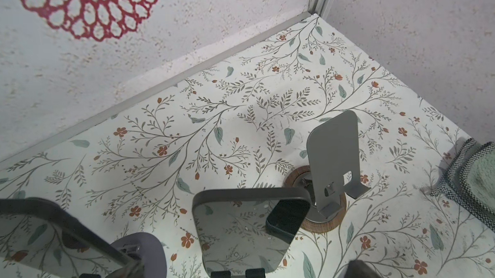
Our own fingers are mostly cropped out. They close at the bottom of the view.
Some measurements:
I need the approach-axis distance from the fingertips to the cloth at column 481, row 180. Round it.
21 centimetres
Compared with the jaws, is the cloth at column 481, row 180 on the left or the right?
right
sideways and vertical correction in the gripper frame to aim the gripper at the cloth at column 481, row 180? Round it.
35 centimetres to the right, then 9 centimetres down
